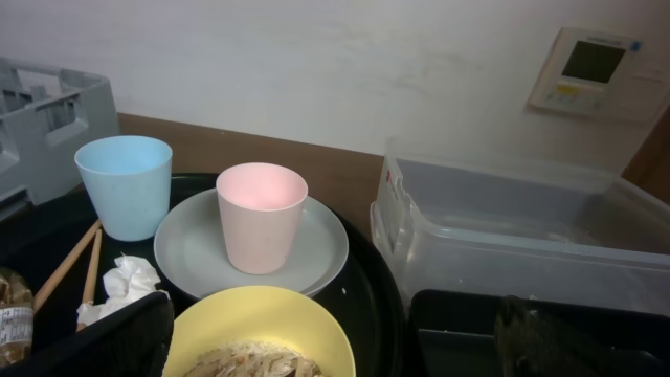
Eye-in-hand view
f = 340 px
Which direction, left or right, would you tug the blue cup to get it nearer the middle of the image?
Right

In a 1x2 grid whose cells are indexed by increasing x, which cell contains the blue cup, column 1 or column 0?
Column 0

